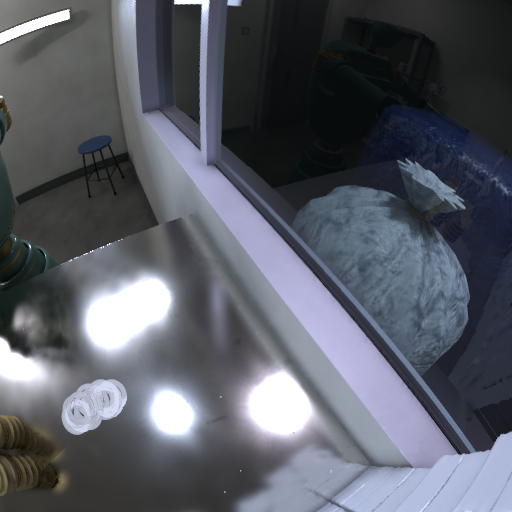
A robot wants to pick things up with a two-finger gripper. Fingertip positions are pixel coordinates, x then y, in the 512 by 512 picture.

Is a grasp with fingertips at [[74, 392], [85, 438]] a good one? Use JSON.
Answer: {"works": true}

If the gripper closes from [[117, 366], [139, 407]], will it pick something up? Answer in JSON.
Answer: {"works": false, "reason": "slips"}

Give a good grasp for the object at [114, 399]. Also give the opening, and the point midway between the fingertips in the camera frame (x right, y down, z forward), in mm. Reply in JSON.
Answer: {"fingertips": [[92, 380], [112, 422]], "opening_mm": 87, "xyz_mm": [-270, 253, 336]}

